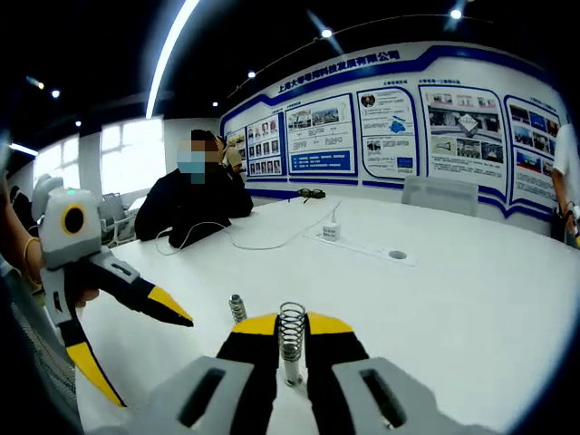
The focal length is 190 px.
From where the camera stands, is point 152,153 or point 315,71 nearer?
point 315,71

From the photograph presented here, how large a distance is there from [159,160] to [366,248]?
15.550 ft

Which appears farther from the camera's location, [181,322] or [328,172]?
[328,172]

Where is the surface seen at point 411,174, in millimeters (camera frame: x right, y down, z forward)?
(1248, -525, 1684)

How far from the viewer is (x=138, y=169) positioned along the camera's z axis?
3.12 meters

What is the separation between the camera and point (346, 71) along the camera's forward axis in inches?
69.60

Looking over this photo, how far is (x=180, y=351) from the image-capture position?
15.6 centimetres

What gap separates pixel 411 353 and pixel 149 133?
16.667 feet

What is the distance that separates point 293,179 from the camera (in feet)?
9.73

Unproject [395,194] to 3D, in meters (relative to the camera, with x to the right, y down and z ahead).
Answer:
(1.136, -0.332, 1.891)

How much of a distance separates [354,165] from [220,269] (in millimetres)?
2167

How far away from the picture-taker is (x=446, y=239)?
0.40 metres

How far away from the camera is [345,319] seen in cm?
21.3

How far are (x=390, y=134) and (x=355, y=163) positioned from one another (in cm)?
57.1

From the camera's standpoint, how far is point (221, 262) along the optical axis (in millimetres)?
380

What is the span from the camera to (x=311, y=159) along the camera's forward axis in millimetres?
2606

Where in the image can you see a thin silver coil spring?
(290, 331)

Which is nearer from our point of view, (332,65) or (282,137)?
(332,65)
